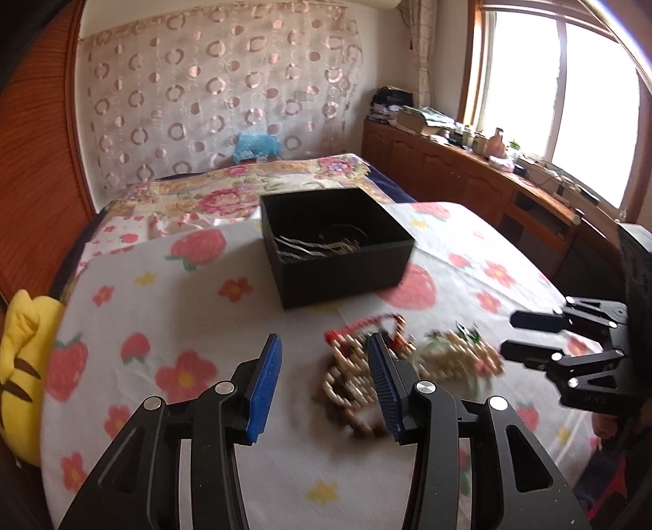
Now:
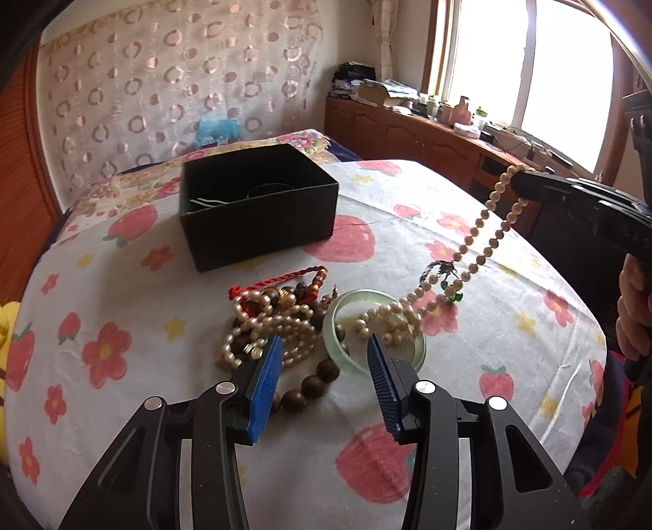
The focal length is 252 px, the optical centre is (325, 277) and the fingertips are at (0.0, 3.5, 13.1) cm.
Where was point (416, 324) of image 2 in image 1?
[473, 369]
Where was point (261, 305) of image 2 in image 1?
[352, 348]
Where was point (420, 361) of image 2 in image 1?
[474, 399]
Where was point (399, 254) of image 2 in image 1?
[455, 304]
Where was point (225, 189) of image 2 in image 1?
[298, 225]
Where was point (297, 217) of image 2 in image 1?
[379, 269]
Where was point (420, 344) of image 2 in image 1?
[473, 385]
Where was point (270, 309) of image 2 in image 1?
[362, 353]
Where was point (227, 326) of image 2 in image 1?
[321, 365]
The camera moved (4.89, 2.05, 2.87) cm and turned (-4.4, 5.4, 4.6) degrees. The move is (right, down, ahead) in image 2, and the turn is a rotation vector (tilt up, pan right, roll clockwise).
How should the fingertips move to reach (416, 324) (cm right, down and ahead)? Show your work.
Same point in image 1: (473, 369)
Lens distortion: too large to triangulate
Depth by eye ≈ 15.8 cm
Right of the camera ≈ 6.1 cm
Down from the camera ≈ 3.2 cm
From the fingertips = (right, down, depth) - fingertips = (6.1, 3.2, 15.8) - (0.0, 3.5, 13.1) = (6.1, -0.3, 2.7) cm
Between the fingers? no
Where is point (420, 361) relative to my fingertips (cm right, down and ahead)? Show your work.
Same point in image 1: (474, 399)
Lens distortion: too large to triangulate
Depth by eye ≈ 14.7 cm
Right of the camera ≈ 6.1 cm
Down from the camera ≈ 5.4 cm
From the fingertips = (right, down, depth) - fingertips = (6.1, 5.4, 14.7) - (0.0, 3.5, 13.1) = (6.1, 1.9, 1.6) cm
Between the fingers? no
